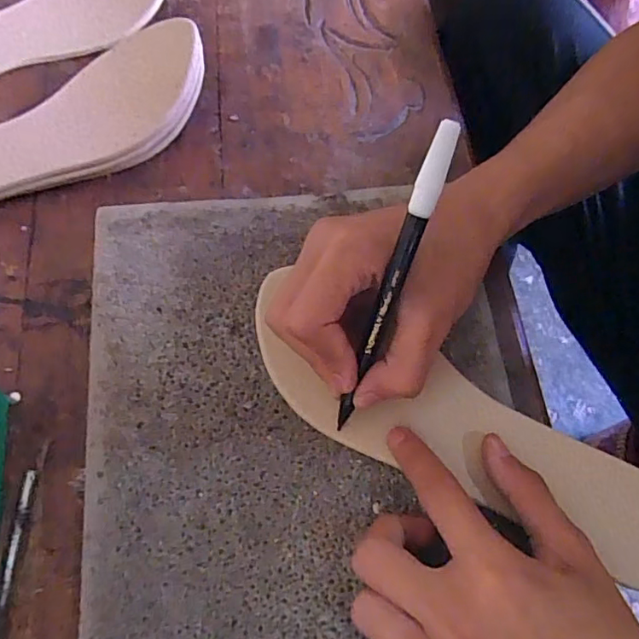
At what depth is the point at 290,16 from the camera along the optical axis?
0.430 meters

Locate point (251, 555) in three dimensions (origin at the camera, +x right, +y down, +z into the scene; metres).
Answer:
(-0.031, 0.110, 0.250)

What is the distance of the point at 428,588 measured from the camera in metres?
0.205

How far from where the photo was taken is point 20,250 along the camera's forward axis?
1.126ft

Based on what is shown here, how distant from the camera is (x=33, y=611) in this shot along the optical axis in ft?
0.846

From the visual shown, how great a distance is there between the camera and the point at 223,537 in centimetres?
25.4

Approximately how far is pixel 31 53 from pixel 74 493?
0.317 m

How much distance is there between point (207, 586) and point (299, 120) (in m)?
0.297

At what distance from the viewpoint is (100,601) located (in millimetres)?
244

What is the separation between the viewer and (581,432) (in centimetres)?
70.0

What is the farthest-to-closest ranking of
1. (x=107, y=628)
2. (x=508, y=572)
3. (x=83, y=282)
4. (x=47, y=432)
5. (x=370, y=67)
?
(x=370, y=67), (x=83, y=282), (x=47, y=432), (x=107, y=628), (x=508, y=572)

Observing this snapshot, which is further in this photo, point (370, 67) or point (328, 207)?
point (370, 67)

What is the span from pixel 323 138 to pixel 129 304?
17.5 cm

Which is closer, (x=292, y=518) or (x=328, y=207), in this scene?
(x=292, y=518)

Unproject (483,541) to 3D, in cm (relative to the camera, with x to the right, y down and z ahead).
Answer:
(6.6, 9.0, 21.0)

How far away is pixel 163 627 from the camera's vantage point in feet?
0.781

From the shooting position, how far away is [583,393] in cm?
72.0

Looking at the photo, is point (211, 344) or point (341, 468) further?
point (211, 344)

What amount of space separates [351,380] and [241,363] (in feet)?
0.240

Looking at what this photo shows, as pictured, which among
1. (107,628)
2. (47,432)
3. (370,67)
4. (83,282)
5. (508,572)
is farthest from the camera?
(370,67)

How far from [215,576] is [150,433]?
0.076 meters

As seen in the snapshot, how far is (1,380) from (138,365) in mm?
80

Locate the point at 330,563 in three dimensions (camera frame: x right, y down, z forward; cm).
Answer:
(0.6, 11.4, 24.8)
